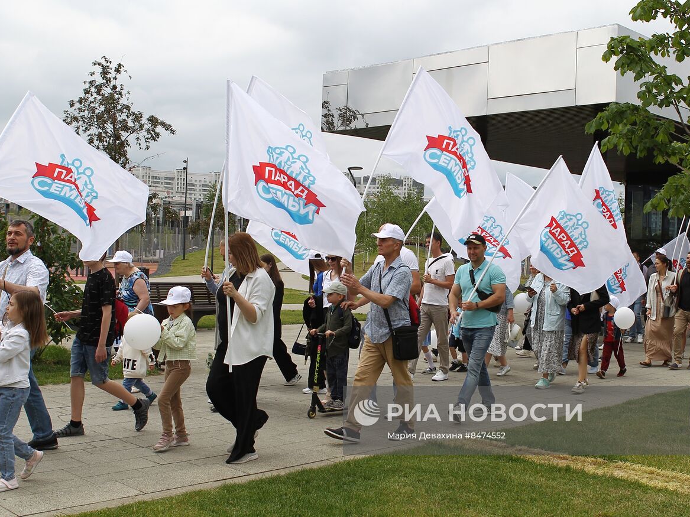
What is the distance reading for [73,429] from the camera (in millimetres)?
7122

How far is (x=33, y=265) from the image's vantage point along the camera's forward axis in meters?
6.54

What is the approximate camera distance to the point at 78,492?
5.36m

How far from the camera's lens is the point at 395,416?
815cm

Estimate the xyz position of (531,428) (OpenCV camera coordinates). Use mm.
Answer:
(1861, 1701, 7646)

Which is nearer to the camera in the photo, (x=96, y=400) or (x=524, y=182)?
(x=96, y=400)

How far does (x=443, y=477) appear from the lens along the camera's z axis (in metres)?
5.83

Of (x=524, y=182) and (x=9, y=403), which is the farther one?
(x=524, y=182)

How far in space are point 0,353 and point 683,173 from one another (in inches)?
241

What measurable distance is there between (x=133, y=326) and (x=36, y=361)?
567 cm

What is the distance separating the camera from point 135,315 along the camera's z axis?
6987 mm

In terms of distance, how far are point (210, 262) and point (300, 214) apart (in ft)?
147

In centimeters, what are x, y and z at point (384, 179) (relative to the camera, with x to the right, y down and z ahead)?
(318, -632, 6148)

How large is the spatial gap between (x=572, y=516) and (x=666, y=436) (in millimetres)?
2761

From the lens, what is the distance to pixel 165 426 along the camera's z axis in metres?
6.54

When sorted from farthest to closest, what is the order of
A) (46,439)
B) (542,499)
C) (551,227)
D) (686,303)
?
(686,303) → (551,227) → (46,439) → (542,499)

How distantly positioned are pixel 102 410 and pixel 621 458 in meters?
5.35

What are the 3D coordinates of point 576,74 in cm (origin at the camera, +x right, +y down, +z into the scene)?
(446, -356, 1476)

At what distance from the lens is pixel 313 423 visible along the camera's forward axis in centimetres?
795

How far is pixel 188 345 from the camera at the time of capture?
6.59 metres

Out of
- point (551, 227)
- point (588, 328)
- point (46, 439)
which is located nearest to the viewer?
point (46, 439)

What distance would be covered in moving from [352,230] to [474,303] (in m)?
1.92

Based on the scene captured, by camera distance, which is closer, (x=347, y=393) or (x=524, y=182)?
(x=347, y=393)
